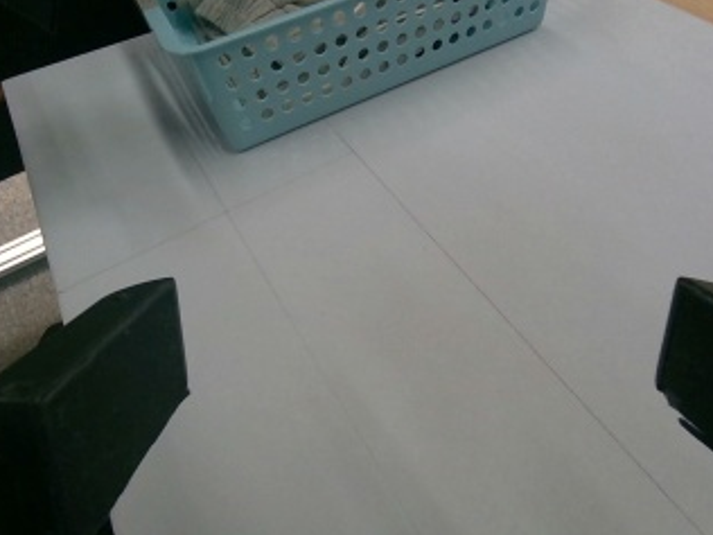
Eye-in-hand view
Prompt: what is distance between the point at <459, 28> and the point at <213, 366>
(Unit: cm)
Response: 28.3cm

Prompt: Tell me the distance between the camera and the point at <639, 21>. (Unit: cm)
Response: 38.1cm

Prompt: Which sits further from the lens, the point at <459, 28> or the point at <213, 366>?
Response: The point at <459, 28>

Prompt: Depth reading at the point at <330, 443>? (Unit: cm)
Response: 22.2cm

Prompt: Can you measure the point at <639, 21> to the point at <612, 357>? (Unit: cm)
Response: 30.2cm

